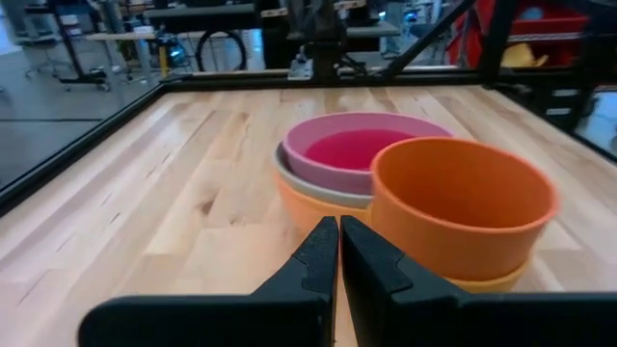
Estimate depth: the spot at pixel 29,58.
409.8 centimeters
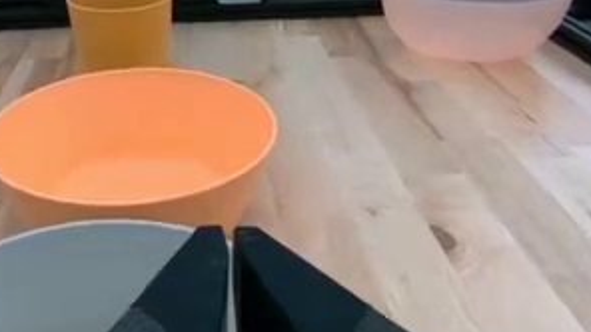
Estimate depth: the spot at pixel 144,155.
44.0 centimeters
